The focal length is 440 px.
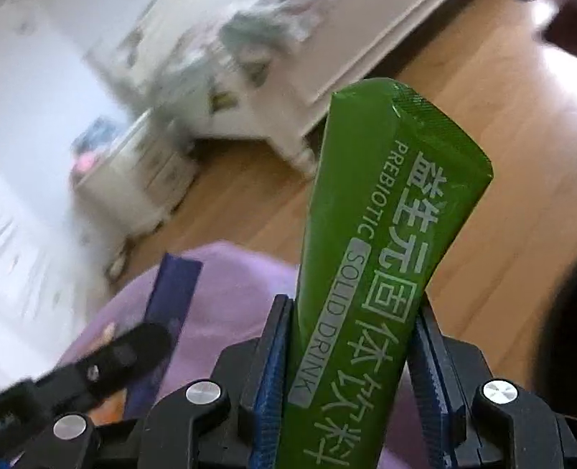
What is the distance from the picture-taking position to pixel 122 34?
3.199 meters

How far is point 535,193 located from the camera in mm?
972

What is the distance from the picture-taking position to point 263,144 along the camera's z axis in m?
2.582

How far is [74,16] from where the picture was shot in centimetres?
300.9

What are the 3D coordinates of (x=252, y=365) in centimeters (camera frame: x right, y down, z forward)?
(-0.8, 2.8, 9.2)

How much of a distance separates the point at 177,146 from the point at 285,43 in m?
1.646

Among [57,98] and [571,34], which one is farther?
[57,98]

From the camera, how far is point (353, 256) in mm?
99

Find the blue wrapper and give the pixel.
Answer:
[173,299]

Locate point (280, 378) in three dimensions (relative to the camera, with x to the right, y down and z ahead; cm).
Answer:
(-0.2, 3.2, 9.6)

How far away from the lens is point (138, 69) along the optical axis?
10.770 ft

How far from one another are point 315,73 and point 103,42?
7.610 feet

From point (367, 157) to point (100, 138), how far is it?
3.201m

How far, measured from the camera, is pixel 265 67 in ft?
5.425

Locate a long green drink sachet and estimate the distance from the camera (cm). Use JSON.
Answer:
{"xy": [377, 271], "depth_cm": 9.9}

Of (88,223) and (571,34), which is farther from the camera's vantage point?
(88,223)

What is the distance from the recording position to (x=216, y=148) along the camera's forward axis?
10.661 ft

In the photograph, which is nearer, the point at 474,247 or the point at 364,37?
the point at 474,247

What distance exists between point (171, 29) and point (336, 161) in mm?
3688
